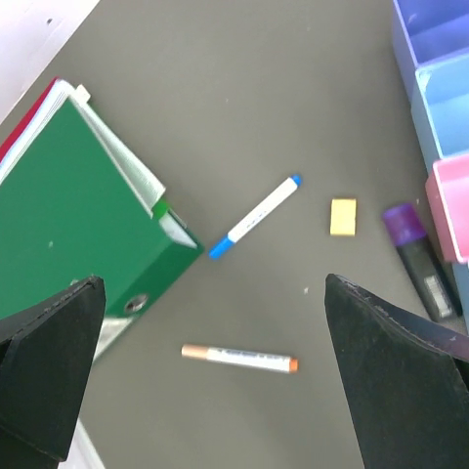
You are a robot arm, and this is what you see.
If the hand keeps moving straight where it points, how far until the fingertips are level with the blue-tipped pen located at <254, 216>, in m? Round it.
0.19 m
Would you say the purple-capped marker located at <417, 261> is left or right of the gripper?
right
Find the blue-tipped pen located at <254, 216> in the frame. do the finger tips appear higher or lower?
lower
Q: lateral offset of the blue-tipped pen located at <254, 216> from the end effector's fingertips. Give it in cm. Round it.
right 4 cm
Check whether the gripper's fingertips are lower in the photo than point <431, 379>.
no
